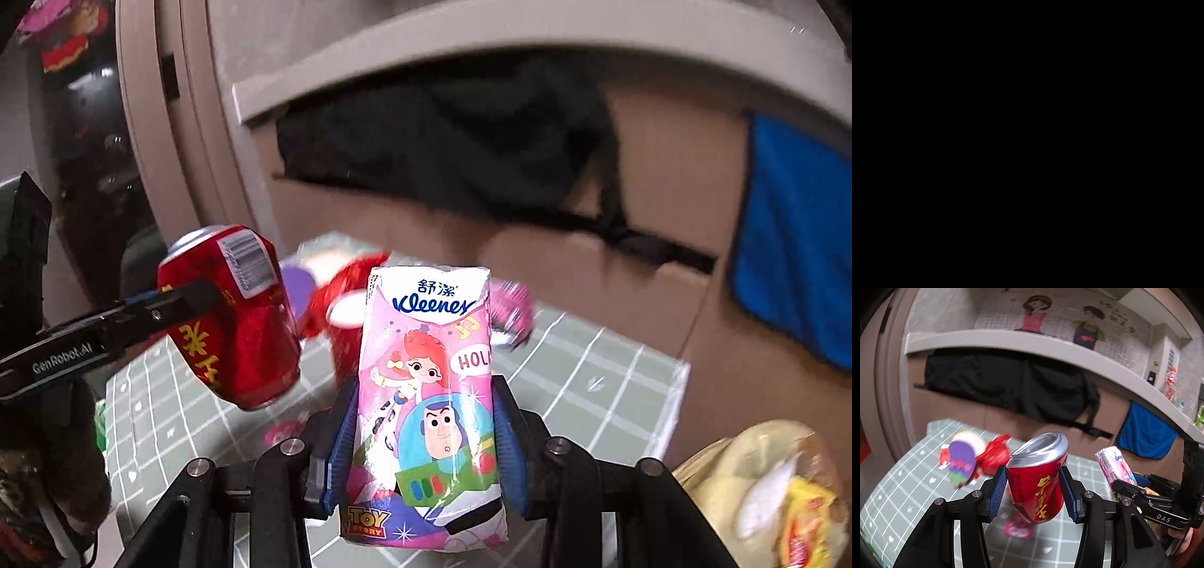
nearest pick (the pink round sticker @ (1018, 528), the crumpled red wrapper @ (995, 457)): the pink round sticker
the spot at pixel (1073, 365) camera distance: 305 millimeters
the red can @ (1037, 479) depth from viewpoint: 95 millimeters
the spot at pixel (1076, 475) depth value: 368 millimeters
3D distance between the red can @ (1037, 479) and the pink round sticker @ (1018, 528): 167 millimeters
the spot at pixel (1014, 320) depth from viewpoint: 683 millimeters
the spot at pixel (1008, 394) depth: 365 millimeters
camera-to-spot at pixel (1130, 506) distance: 54 millimeters
